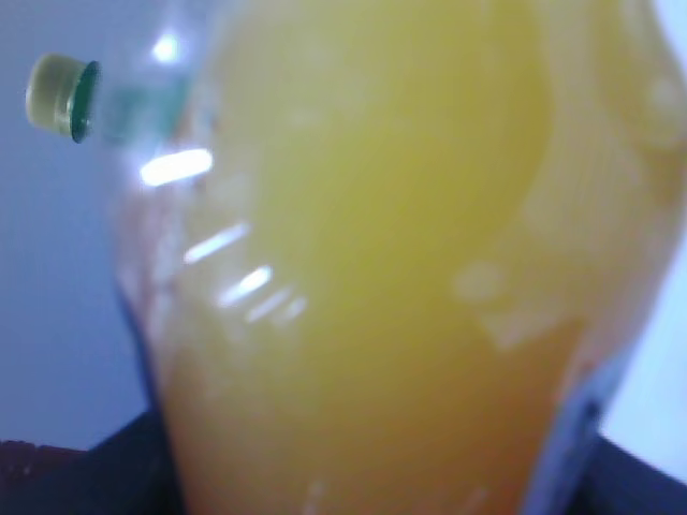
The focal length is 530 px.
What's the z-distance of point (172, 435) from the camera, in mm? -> 80 mm
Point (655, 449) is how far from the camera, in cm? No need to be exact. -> 19 cm
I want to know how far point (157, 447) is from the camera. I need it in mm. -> 76 mm
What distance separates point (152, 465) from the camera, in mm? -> 72 mm
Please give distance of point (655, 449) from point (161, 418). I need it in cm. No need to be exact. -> 18 cm
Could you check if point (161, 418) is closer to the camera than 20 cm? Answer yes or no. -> Yes
